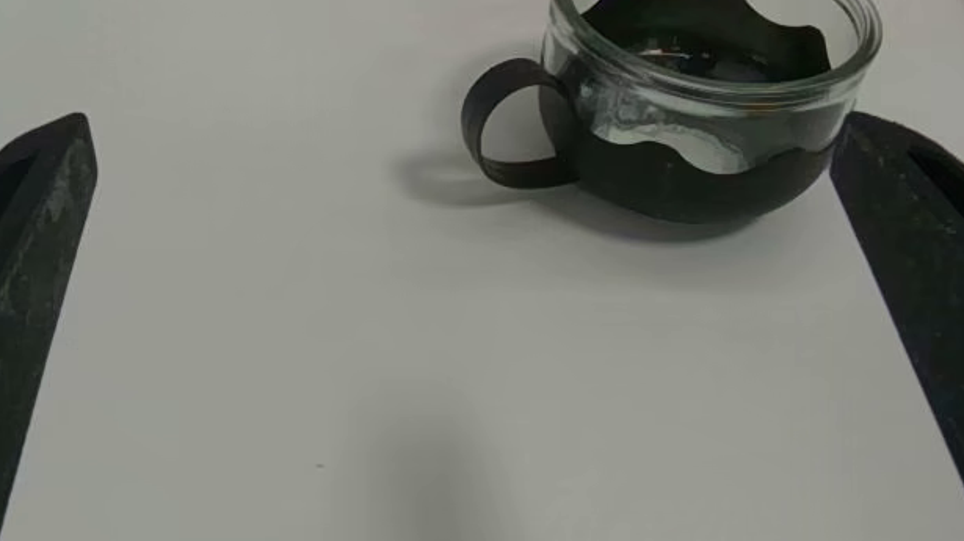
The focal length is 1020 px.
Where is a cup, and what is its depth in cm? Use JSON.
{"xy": [710, 46], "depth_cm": 27.7}
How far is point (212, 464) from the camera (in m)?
0.200
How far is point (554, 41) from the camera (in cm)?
24.4
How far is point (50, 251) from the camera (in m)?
0.107
